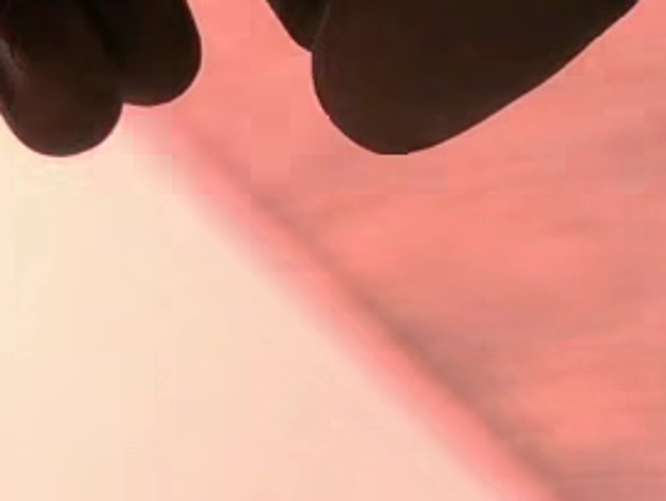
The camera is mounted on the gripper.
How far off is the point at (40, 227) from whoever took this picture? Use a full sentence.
The estimated depth of the point at (40, 227) from the camera is 481 millimeters.

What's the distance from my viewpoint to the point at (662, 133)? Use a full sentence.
The point at (662, 133) appears at a camera distance of 477 millimeters.

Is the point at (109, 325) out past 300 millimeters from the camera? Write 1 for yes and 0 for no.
1

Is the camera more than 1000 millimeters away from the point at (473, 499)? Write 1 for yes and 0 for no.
0

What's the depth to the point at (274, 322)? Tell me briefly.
The scene depth at the point at (274, 322) is 505 millimeters.

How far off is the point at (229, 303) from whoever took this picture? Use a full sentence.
Relative to the camera, the point at (229, 303) sits at a depth of 500 millimeters.

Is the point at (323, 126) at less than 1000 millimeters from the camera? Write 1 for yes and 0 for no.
1

